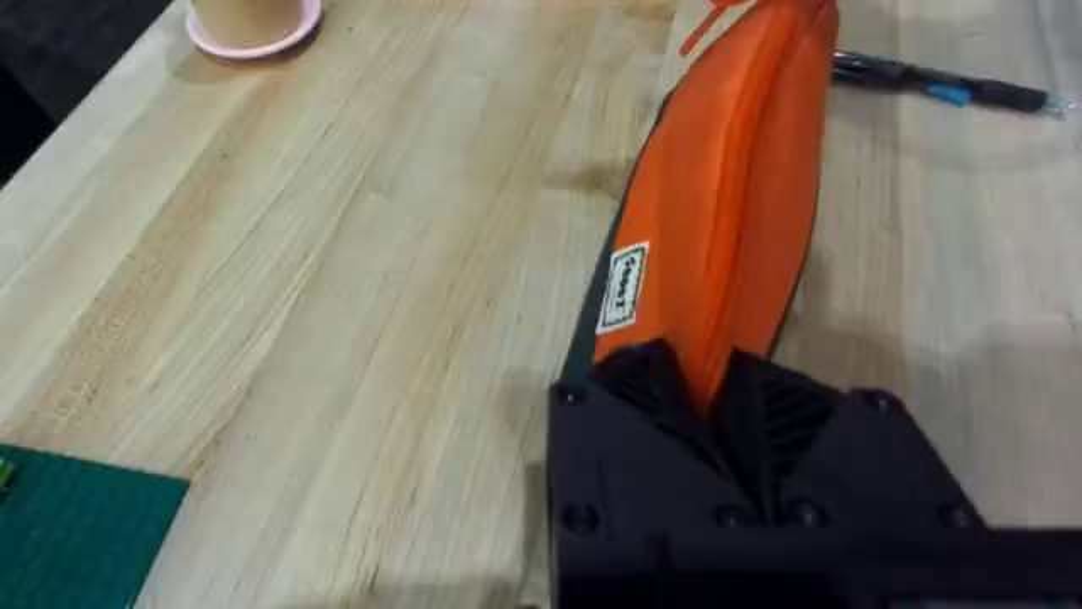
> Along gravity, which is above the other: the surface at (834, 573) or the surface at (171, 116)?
the surface at (834, 573)
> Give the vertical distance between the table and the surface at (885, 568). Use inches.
6.5 inches
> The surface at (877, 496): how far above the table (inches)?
6.2 inches
